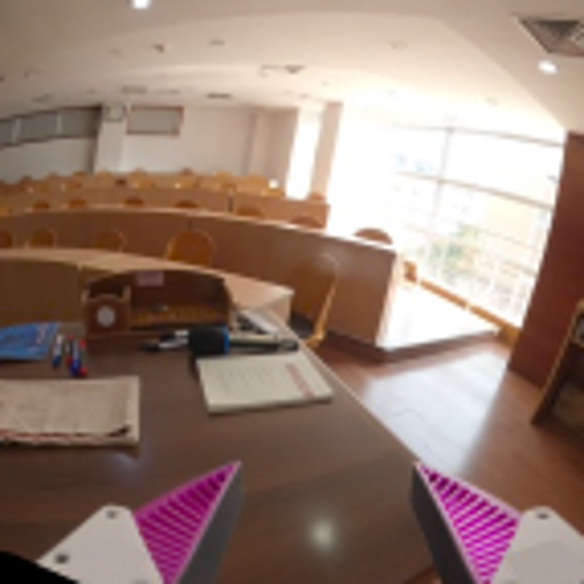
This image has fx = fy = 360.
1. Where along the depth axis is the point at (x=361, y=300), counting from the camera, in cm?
The depth is 290.9 centimetres.
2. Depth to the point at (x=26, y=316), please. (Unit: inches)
Approximately 78.3 inches.
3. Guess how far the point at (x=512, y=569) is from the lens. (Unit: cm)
I'd say 5.3 centimetres.
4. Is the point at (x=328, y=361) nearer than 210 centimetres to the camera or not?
no
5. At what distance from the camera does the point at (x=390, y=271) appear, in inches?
Around 106.9 inches.
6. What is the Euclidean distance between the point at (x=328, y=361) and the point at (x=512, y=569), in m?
My estimate is 2.878 metres.
